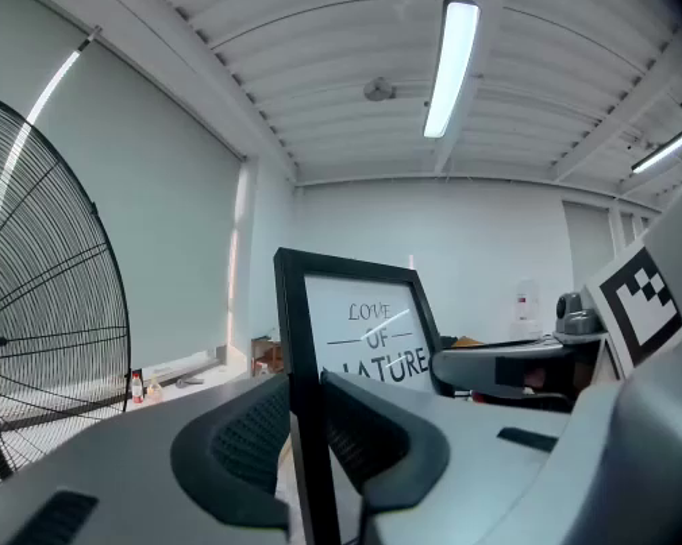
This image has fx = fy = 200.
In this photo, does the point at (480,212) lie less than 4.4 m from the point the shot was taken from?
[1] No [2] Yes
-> [2]
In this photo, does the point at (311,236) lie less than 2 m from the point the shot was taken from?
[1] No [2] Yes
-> [1]
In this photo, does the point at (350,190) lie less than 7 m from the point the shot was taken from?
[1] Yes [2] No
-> [1]
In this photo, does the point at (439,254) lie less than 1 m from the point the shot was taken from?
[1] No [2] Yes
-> [1]
